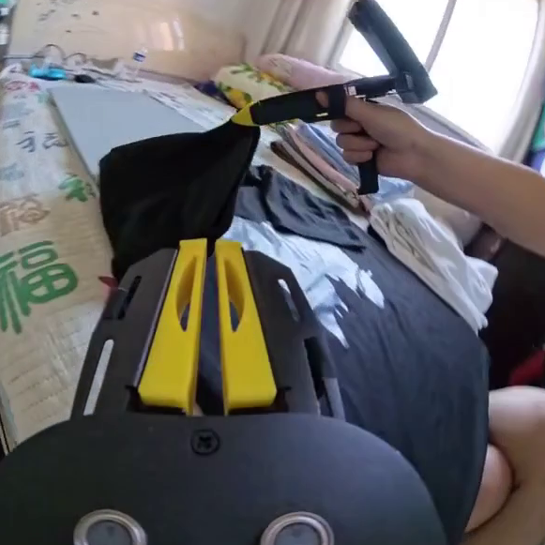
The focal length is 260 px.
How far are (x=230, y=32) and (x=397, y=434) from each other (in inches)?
123.11

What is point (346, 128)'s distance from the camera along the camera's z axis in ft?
0.784

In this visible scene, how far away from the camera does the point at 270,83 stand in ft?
5.173

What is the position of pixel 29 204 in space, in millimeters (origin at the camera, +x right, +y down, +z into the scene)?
(-357, -93, 268)

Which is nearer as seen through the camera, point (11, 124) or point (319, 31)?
point (11, 124)

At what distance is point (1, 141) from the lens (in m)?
0.330

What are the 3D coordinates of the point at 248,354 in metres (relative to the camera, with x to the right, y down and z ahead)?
(-0.006, 0.024, 0.075)

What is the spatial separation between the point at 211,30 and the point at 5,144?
98.55 inches

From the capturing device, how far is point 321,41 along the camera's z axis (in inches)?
69.58

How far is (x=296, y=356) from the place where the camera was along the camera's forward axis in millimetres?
76

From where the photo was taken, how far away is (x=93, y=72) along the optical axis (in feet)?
3.254

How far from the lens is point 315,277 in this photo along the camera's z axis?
0.406 meters

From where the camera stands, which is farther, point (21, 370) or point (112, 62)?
point (112, 62)

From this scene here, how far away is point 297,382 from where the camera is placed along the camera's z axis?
7.0 centimetres

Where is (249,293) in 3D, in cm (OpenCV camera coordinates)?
(-0.8, 0.7, 9.3)

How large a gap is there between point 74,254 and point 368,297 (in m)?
0.434

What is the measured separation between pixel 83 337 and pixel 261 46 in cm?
294.5

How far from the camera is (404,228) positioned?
2.279 feet

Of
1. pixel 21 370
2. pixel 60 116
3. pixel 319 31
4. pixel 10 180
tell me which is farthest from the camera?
pixel 319 31

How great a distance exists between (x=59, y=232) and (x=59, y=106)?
66.2 centimetres

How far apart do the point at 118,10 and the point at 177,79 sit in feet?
2.713

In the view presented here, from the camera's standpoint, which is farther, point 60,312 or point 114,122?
point 114,122

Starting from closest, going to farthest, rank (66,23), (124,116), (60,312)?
(60,312)
(124,116)
(66,23)
